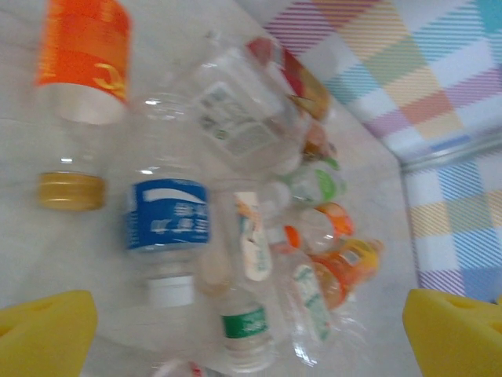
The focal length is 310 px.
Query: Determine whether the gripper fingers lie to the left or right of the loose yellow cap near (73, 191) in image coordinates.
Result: Right.
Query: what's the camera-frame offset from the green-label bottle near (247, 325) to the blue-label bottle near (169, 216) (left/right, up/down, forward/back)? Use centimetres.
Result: 5.4 centimeters to the left, 9.5 centimeters up, 4.4 centimeters back.
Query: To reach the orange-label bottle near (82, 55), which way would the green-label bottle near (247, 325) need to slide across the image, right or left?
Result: Left.
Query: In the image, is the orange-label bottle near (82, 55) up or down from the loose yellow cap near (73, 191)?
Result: Up.
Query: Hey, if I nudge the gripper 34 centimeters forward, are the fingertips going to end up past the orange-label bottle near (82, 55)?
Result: Yes.
